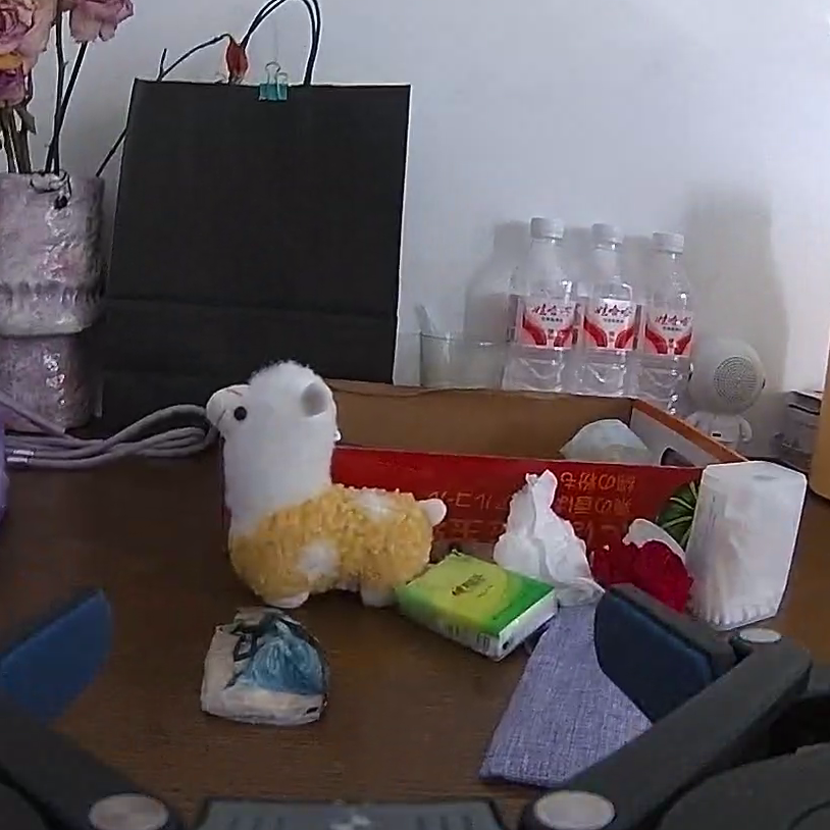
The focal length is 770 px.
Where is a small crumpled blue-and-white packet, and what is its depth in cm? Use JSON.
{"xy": [266, 666], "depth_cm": 28.3}
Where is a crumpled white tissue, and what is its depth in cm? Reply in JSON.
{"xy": [547, 533], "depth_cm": 38.0}
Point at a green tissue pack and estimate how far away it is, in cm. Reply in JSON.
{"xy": [475, 600], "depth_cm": 34.6}
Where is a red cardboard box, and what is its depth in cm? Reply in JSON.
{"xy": [460, 480], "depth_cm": 39.5}
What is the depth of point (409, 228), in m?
0.733
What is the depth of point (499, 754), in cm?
25.4
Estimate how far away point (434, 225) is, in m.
0.732
